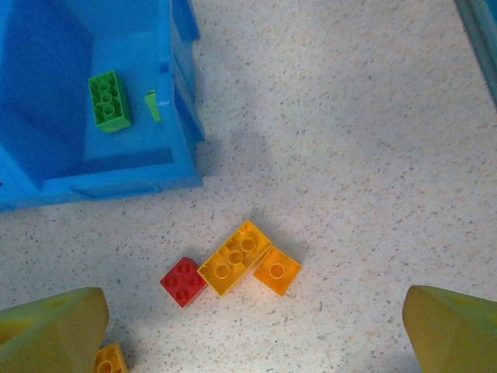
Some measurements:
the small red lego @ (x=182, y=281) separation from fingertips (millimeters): 192
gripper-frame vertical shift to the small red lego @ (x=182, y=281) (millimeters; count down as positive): 120
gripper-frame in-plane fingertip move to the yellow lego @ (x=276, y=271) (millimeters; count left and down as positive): [-21, 105]
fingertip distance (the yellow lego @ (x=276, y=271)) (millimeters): 172
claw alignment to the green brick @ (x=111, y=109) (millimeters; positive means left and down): [152, -6]
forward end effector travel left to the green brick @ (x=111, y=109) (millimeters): 262
